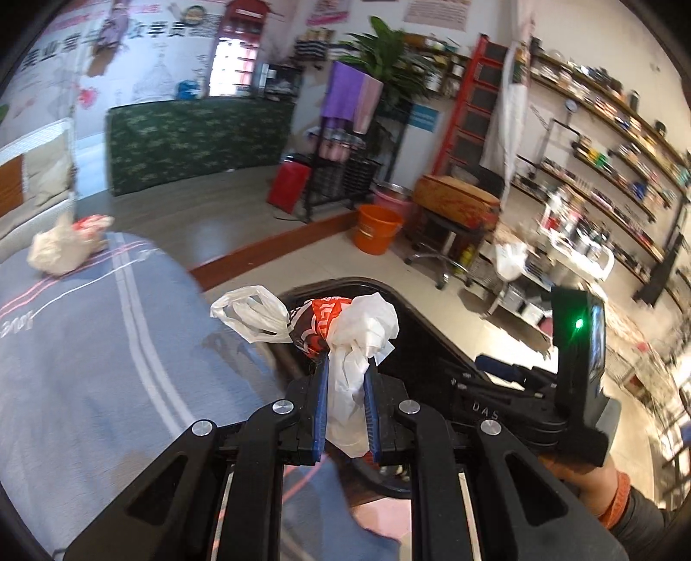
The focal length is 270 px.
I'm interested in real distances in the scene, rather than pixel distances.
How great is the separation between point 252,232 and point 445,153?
142.0cm

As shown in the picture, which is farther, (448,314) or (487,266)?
(487,266)

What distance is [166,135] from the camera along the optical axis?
4.771ft

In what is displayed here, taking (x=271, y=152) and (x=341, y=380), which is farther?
(x=271, y=152)

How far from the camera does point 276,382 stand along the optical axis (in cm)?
19.3

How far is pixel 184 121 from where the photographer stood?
1507 mm

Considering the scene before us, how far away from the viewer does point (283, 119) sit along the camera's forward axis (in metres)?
2.257

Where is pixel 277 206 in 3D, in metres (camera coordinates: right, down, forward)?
(-0.458, -0.560, 1.650)

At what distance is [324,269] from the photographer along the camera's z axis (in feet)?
4.718

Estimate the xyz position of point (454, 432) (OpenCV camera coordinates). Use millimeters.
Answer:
(34, 44, 70)

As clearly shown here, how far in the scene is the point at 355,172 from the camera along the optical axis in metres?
1.830

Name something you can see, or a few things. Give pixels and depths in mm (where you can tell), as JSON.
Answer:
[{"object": "grey striped bed cover", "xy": [87, 345]}, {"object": "black trash bin", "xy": [414, 327], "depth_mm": 360}]

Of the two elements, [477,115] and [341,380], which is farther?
[477,115]

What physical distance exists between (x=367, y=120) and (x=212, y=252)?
118.8cm

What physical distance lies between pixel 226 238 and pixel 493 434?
1383 mm

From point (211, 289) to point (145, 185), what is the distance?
4.438 ft

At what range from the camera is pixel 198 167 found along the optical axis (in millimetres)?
1847

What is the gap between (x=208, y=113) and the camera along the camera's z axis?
163.3 centimetres
